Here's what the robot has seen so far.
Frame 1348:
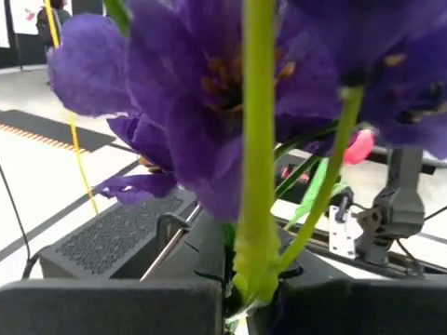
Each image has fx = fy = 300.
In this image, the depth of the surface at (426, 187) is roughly 3143 millimeters.
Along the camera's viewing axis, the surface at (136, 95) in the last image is 67 millimeters out.
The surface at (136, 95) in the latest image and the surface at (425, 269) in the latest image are 744 millimeters apart.
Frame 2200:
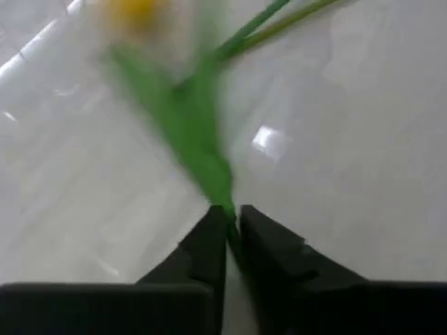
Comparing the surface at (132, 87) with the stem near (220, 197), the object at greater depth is the surface at (132, 87).
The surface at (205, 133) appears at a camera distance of 129 millimeters.
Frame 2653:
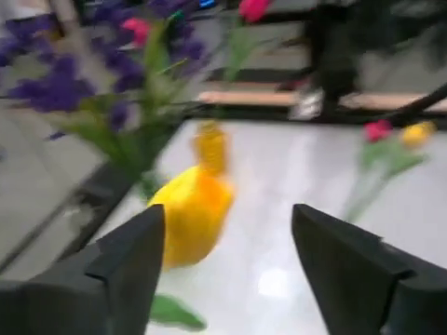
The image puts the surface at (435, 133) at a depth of 690 millimeters.
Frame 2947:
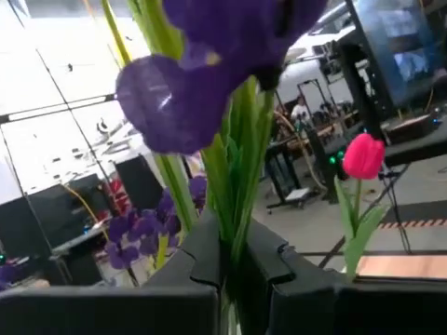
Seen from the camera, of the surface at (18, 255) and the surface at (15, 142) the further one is the surface at (15, 142).
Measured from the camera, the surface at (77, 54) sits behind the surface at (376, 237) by 976 millimeters.
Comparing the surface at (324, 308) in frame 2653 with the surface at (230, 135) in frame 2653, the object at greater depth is the surface at (230, 135) in frame 2653.
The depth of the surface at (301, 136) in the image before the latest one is 734 millimeters.
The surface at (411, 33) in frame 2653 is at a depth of 325 millimeters.
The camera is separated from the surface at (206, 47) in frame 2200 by 151 millimeters.
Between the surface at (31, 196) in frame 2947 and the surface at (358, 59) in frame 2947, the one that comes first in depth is the surface at (358, 59) in frame 2947.
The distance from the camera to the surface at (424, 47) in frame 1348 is 64 millimeters.
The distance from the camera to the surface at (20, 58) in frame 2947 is 3386 millimeters.
